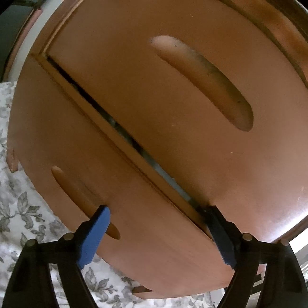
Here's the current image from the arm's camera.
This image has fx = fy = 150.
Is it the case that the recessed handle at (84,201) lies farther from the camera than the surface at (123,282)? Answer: No
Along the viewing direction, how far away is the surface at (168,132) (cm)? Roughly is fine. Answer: 10 cm.
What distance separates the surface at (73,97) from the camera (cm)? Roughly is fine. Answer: The surface at (73,97) sits about 10 cm away.
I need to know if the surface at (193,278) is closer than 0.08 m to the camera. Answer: No
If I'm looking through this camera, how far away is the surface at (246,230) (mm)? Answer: Close to 108 mm.
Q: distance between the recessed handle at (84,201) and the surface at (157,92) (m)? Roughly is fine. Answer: Around 0.12 m.
